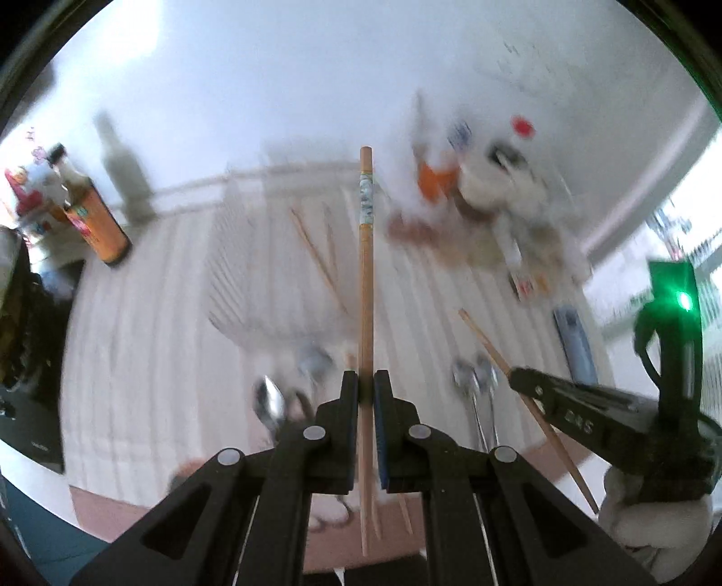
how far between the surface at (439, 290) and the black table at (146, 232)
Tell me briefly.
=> I don't see the black table anywhere in the frame.
